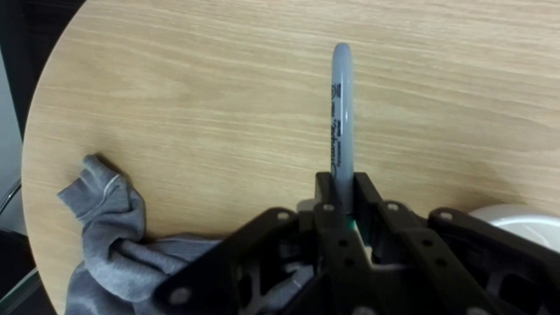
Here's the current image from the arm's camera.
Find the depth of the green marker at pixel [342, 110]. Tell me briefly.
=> Approximately 6.5 in.
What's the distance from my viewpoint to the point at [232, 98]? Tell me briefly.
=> Approximately 12.8 in.
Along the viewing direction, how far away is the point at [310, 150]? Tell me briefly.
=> I'd estimate 12.8 in.
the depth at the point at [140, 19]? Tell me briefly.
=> Around 12.5 in.
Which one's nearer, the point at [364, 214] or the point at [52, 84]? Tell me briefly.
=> Closer: the point at [364, 214]
